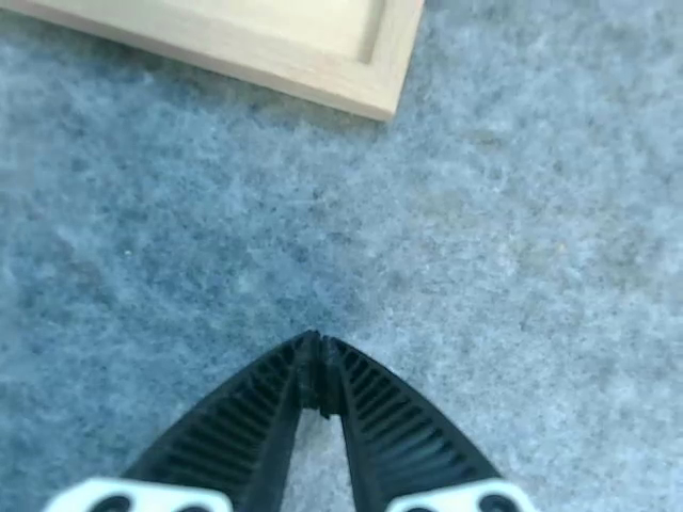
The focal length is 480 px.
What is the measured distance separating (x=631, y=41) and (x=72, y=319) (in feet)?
0.557

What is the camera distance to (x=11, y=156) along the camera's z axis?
11.8 centimetres

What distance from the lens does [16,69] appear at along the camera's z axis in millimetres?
119

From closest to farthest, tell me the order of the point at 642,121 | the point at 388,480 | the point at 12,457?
the point at 388,480
the point at 12,457
the point at 642,121

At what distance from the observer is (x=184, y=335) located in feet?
0.402

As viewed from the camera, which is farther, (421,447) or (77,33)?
(77,33)

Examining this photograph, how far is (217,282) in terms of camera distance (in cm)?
12.3

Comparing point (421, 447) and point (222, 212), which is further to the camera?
point (222, 212)

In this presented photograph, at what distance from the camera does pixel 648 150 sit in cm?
13.8

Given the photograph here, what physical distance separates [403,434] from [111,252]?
0.084 metres

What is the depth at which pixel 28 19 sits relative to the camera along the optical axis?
0.394ft

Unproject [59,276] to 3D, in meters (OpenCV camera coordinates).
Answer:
(-0.073, 0.005, 0.119)

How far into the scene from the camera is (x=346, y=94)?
12.1cm

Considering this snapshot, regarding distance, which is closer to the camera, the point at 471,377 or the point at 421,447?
the point at 421,447

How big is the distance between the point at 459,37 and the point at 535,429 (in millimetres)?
110

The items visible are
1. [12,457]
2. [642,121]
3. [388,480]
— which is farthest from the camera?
[642,121]

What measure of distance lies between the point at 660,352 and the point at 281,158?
0.394 ft

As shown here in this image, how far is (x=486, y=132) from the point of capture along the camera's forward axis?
0.132 metres

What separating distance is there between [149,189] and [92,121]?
0.022 m

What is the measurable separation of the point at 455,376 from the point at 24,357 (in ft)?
0.359

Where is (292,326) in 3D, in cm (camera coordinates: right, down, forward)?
(-1.6, 1.8, 12.6)

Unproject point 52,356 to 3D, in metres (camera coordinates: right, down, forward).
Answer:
(-0.074, 0.025, 0.119)

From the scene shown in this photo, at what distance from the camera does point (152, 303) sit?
12.2 centimetres
